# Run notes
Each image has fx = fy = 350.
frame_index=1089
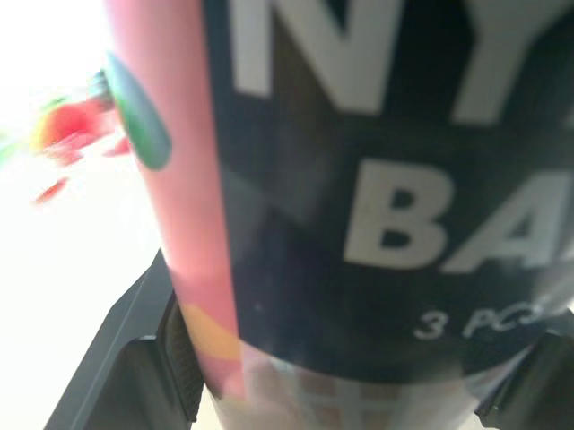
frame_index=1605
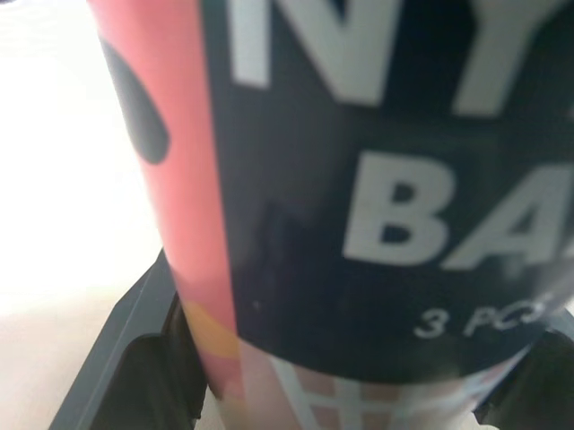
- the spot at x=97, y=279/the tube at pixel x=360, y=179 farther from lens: The spot at x=97, y=279.
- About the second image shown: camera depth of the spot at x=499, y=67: 0.03 m.
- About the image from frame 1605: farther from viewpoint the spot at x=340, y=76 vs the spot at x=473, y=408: The spot at x=473, y=408.
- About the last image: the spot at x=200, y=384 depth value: 0.07 m.
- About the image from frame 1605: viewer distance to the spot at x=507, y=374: 0.06 m.
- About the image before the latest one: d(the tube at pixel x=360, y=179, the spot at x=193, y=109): 0.03 m.
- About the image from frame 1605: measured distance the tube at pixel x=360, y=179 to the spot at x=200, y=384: 0.05 m.
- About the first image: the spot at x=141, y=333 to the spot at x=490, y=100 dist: 0.07 m.
